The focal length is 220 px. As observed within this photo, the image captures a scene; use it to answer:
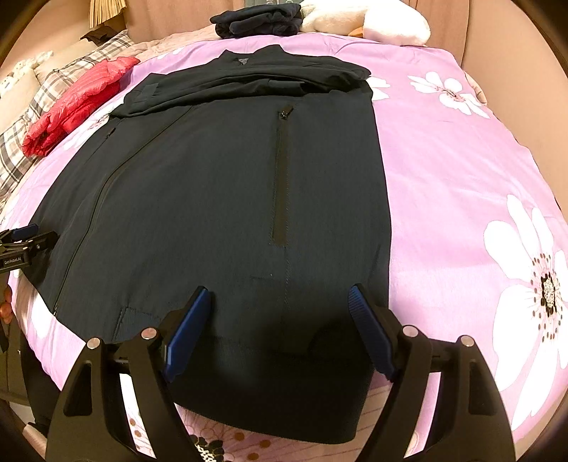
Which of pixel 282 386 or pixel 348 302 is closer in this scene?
pixel 282 386

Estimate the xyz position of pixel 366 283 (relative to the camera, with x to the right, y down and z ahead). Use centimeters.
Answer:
(4.6, 2.8, 11.0)

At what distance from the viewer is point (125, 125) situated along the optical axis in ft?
0.934

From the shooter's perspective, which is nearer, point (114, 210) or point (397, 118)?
point (114, 210)

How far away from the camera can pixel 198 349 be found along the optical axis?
3.73 inches

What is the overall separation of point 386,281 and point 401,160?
12.5cm

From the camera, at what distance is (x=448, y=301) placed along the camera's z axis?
103mm

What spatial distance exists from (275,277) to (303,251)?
0.022 metres

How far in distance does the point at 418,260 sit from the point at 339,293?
0.202 feet

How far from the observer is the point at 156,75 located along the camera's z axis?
14.67 inches

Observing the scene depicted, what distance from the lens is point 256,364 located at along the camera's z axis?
9.1 centimetres

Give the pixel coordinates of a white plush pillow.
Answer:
(373, 17)

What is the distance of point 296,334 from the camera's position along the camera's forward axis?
99 mm

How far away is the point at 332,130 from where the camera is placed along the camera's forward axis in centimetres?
18.9

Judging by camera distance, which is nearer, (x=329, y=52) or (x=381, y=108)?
(x=381, y=108)

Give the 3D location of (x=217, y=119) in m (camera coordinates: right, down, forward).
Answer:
(-0.071, -0.122, 0.210)

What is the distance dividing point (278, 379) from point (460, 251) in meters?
0.148

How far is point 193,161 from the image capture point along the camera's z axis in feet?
0.544
